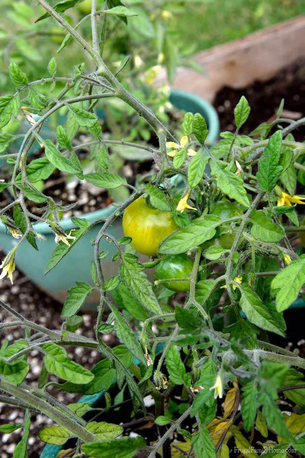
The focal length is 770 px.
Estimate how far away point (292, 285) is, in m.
0.666
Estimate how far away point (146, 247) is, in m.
0.777
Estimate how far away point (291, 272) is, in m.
0.672
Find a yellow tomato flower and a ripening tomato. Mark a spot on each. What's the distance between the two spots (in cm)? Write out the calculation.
Yellow tomato flower: at (179, 147), depth ~ 74.2 cm
Ripening tomato: at (147, 226), depth ~ 76.5 cm
Difference in the image plane ~ 8.3 cm
Depth difference = 76.5 - 74.2 = 2.3 cm
Distance = sqrt(difference in the image plane**2 + depth difference**2) = sqrt(8.3**2 + 2.3**2) = 8.6 cm
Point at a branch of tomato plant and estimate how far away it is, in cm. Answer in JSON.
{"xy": [97, 252], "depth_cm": 70.3}
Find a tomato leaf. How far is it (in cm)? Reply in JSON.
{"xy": [270, 163], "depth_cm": 68.5}
